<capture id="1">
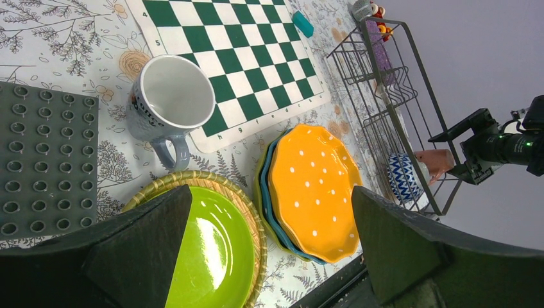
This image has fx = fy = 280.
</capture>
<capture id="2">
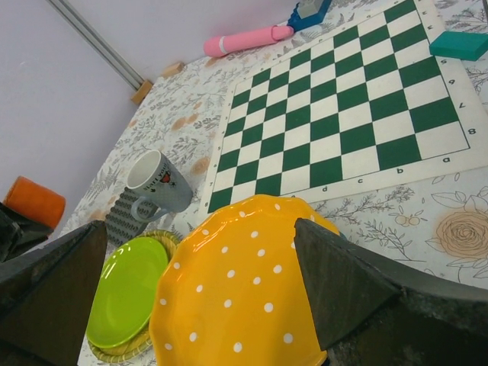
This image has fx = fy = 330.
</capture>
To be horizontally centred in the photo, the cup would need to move right.
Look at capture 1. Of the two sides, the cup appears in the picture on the left.
